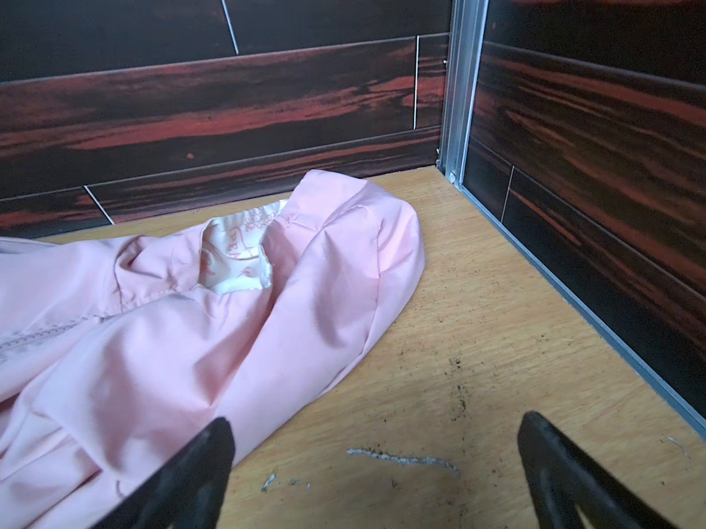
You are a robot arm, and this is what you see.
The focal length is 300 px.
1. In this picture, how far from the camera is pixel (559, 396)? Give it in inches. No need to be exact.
approx. 7 in
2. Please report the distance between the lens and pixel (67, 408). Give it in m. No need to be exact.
approx. 0.17 m
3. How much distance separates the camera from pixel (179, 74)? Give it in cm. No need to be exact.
approx. 35 cm
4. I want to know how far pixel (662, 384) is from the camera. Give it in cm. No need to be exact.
approx. 22 cm
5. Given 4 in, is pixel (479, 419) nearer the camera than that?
no
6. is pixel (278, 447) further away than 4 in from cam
yes
